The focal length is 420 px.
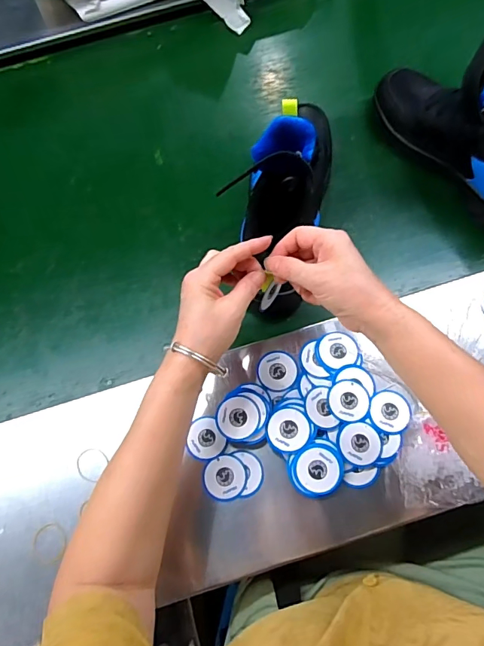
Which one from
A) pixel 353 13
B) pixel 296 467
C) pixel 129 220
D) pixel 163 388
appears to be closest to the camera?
pixel 163 388

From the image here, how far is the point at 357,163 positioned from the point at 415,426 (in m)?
0.379

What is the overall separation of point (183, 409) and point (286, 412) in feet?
0.437

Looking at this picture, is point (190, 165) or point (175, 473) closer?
point (175, 473)

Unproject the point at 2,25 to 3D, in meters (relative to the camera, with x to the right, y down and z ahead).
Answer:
(-0.404, -0.501, 0.738)

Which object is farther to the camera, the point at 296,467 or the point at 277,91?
the point at 277,91

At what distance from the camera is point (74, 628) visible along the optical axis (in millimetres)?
298

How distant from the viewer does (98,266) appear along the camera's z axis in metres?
0.584

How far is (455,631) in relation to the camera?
0.927 ft

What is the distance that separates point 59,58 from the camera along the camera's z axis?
0.710m

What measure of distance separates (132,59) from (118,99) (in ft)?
0.244

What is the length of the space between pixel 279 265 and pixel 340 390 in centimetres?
16.8

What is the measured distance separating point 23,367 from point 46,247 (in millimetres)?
167

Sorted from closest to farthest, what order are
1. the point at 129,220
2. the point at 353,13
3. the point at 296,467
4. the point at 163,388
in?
the point at 163,388 → the point at 296,467 → the point at 129,220 → the point at 353,13

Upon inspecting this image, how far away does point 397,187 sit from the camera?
1.966ft

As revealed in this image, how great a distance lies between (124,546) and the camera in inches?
13.27

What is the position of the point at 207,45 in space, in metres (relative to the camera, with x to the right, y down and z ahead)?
(-0.054, -0.432, 0.673)

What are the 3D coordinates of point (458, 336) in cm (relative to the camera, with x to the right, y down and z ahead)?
(25.7, 1.6, 49.8)

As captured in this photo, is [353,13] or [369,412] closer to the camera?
[369,412]

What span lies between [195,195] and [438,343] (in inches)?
15.64

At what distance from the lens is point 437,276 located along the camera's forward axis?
541mm

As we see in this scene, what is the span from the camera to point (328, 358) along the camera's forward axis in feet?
1.596

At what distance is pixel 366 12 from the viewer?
67.8 cm
